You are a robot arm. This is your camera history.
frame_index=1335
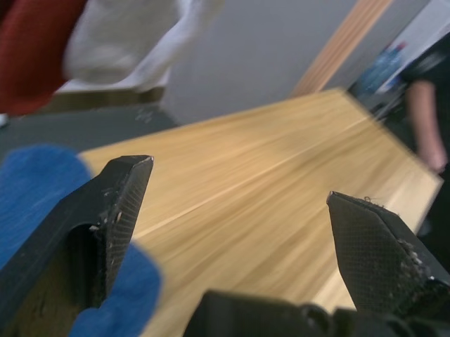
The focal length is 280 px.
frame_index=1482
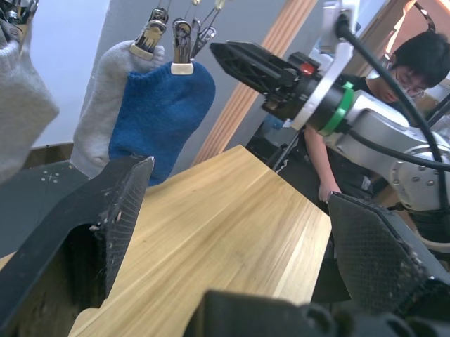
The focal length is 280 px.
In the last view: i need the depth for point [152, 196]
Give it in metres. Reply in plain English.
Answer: 0.425 m or so.
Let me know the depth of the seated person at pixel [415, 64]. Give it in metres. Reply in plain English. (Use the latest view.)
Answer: That's 0.893 m.
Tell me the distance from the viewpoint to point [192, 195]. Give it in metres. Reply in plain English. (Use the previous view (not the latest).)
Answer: Somewhere near 0.290 m.
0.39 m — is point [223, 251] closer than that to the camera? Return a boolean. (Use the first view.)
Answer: True
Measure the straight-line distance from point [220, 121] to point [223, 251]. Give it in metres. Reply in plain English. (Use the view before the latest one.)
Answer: Estimated: 0.201 m.
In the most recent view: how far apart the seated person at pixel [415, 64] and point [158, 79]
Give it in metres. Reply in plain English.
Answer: I'd say 0.970 m.
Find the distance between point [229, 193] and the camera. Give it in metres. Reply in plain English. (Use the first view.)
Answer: Its depth is about 0.306 m.
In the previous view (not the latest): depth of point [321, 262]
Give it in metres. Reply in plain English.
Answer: It's roughly 0.270 m from the lens.
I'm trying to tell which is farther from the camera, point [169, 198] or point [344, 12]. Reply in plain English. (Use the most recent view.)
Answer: That would be point [169, 198].
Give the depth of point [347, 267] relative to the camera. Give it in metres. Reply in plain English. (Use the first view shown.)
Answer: Somewhere near 0.091 m.
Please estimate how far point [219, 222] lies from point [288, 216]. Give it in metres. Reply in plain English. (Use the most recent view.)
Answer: Around 0.137 m.
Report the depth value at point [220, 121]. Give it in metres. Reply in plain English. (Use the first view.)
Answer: Looks like 0.395 m.
